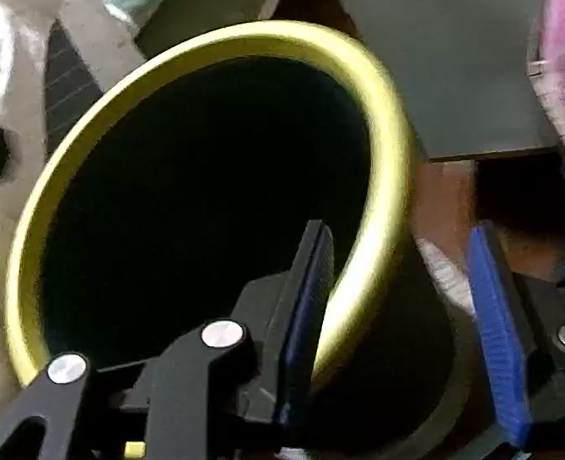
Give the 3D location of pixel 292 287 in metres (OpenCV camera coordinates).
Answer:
(0.002, 0.011, 0.098)

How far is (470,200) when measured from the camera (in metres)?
0.866

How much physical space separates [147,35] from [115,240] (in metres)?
0.647

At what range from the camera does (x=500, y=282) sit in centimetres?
9.2

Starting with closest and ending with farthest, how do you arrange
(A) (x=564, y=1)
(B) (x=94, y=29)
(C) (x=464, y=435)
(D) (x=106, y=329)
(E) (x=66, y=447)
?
(E) (x=66, y=447) → (A) (x=564, y=1) → (D) (x=106, y=329) → (C) (x=464, y=435) → (B) (x=94, y=29)

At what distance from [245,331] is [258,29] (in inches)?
8.96

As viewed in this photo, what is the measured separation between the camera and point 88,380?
78 mm

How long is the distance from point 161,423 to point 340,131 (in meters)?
0.232

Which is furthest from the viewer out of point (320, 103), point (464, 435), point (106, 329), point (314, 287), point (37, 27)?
point (37, 27)

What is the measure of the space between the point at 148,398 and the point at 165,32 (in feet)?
3.078

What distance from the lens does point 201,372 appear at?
7.7 centimetres

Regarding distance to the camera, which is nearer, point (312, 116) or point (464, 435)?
point (312, 116)

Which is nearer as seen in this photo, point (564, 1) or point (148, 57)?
point (564, 1)

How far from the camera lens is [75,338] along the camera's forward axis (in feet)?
0.937

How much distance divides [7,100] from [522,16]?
0.532 metres

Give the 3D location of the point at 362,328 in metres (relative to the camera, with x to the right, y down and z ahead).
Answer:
(0.025, 0.033, 0.169)

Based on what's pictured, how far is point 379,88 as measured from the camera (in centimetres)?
21.0

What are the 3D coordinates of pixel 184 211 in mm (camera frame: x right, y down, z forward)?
(-70, -11, 364)

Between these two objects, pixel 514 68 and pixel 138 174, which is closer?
pixel 138 174

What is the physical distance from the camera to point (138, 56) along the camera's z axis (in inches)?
23.98

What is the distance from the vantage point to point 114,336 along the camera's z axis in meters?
0.317

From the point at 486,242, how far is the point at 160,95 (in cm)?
26.0

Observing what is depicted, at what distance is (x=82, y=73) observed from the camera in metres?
0.580
